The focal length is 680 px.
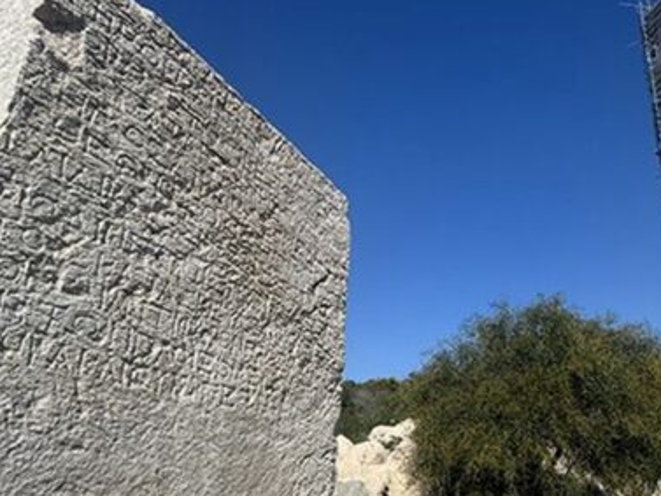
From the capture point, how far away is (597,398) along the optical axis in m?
13.7

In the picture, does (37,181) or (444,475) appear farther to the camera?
(444,475)

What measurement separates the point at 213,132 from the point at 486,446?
1207 centimetres

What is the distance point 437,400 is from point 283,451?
42.4 ft

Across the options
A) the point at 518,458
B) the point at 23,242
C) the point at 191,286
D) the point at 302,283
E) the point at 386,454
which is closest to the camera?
the point at 23,242

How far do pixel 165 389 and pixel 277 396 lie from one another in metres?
0.72

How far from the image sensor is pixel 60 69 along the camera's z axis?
2.36 metres

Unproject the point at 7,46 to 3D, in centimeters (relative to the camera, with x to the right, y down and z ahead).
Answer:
(-99, -64, 231)

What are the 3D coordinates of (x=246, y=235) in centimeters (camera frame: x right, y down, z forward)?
(-36, -6, 312)

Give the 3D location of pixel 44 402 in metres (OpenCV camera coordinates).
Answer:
(-0.79, 0.43, 2.14)

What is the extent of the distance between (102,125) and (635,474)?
13.6 metres

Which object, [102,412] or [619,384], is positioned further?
[619,384]

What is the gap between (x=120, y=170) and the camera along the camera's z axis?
252 cm

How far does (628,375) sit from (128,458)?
44.4 ft

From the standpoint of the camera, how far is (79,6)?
97.4 inches

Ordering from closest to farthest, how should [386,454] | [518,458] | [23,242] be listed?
1. [23,242]
2. [518,458]
3. [386,454]

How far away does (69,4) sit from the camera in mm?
2420

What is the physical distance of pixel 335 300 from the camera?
3.75m

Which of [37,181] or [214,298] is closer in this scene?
[37,181]

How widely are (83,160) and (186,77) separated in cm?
74

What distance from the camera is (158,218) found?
2655 mm

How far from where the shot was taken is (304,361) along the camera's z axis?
11.2ft

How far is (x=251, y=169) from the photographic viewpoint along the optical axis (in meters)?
3.25
